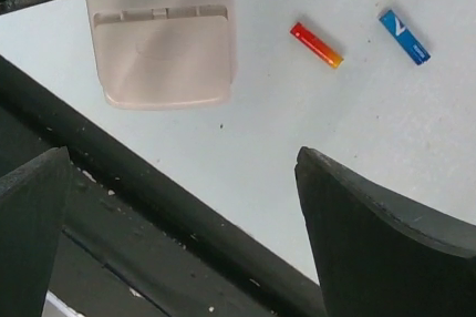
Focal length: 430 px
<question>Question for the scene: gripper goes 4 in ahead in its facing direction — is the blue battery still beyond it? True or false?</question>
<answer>True.</answer>
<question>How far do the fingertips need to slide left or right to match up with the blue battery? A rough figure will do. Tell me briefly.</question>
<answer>For the blue battery: 6 in right.</answer>
